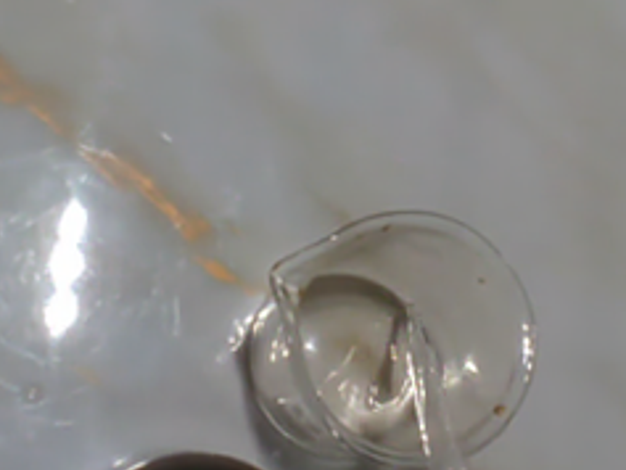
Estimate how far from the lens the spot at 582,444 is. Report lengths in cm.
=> Approx. 34.9 cm.
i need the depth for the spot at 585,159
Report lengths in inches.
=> Approx. 14.3 in.
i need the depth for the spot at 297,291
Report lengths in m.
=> Approx. 0.329 m.
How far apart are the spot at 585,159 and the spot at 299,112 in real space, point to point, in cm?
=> Approx. 8.9 cm.
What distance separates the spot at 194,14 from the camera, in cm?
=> Approx. 34.6 cm.
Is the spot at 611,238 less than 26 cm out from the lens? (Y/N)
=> N.
